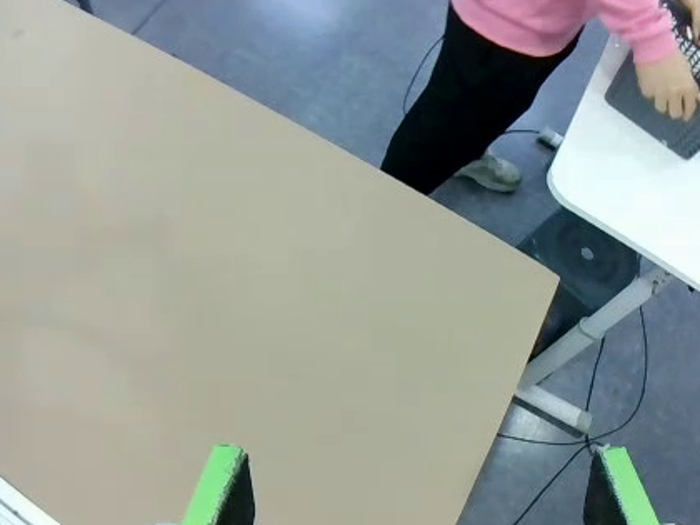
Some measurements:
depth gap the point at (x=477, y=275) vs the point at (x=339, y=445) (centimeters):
13
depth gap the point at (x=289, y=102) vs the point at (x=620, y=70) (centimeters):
105
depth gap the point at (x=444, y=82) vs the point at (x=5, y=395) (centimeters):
62
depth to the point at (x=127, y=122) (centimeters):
80
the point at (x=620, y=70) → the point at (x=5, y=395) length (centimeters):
108
